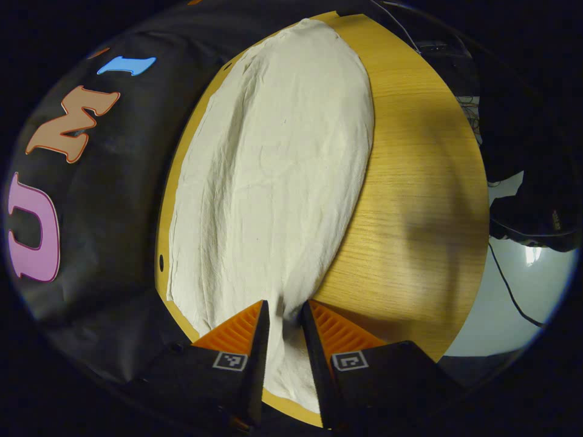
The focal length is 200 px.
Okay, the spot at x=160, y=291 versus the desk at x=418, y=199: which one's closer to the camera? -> desk at x=418, y=199
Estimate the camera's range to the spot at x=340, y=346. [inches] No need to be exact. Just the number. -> 3
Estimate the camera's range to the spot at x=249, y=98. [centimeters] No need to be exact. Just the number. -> 23
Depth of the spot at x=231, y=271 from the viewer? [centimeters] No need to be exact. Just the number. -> 20
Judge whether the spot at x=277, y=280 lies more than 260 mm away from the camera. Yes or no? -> no
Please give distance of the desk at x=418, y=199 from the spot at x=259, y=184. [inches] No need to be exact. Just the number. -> 6
